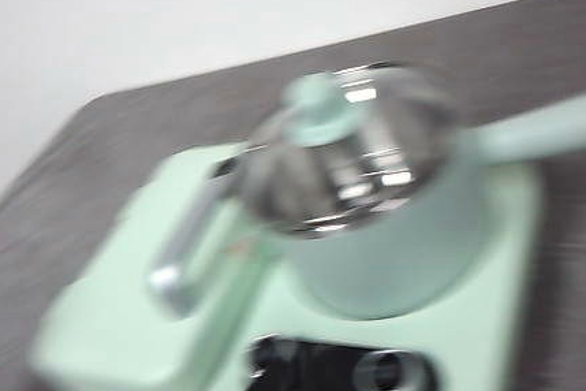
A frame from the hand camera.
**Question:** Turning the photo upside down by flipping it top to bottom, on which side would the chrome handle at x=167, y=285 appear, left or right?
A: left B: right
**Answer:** A: left

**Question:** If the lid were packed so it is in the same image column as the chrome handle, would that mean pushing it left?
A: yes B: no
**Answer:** A: yes

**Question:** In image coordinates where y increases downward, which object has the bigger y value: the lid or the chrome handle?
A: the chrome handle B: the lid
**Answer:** A: the chrome handle

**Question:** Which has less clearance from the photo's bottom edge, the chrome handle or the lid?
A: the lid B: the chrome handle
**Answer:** B: the chrome handle

